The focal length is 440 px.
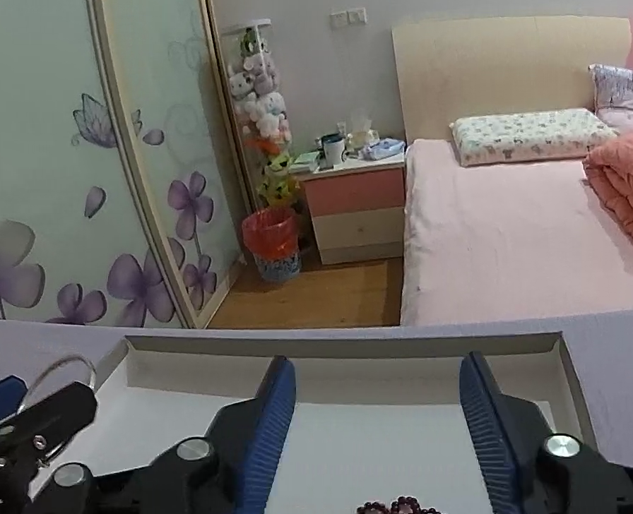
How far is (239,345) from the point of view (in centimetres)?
30.2

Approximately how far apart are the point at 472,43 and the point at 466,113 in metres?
0.337

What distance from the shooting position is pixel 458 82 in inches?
71.28

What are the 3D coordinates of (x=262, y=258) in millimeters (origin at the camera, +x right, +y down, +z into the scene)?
(-246, 8, 1977)

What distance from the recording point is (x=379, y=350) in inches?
10.58

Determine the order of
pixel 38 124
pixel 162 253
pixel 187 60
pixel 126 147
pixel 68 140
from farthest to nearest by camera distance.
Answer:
pixel 187 60 > pixel 162 253 > pixel 126 147 > pixel 68 140 > pixel 38 124

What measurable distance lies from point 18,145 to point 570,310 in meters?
1.392

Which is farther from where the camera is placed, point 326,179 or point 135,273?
point 326,179

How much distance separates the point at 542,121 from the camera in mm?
1589

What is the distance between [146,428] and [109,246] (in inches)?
47.65

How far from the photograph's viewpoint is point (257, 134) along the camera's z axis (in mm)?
2003

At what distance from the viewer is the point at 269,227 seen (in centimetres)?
191.4

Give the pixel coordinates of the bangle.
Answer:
(61, 364)

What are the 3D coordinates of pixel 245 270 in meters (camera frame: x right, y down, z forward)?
(-0.361, 0.066, 2.199)

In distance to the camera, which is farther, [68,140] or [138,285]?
[138,285]

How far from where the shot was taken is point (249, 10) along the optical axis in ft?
6.305

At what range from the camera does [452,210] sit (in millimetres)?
1252

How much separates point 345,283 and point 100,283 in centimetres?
101.3
